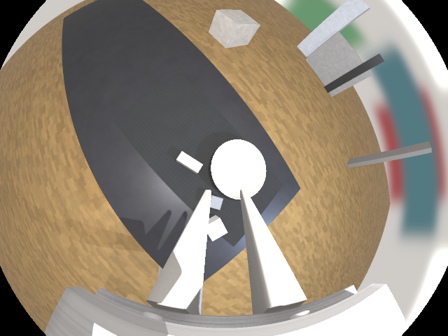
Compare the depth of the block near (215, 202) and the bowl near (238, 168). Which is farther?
bowl
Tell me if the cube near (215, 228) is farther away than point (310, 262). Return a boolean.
false
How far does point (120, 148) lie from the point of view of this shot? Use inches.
13.7
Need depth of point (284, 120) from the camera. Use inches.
54.2
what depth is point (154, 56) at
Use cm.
40.6
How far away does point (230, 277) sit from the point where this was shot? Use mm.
1014
